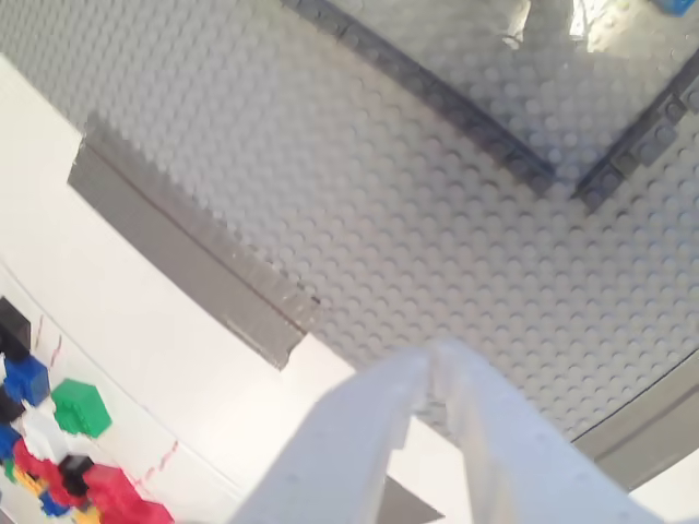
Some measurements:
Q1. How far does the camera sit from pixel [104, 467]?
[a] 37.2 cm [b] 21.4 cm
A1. [a] 37.2 cm

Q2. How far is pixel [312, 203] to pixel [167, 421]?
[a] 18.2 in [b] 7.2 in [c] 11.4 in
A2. [b] 7.2 in

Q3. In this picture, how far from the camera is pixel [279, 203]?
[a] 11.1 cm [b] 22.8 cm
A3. [b] 22.8 cm

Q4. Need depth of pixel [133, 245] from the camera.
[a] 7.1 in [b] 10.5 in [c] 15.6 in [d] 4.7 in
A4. [b] 10.5 in

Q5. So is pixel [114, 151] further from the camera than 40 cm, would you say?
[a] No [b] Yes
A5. [a] No

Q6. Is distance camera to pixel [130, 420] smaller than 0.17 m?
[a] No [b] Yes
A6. [a] No

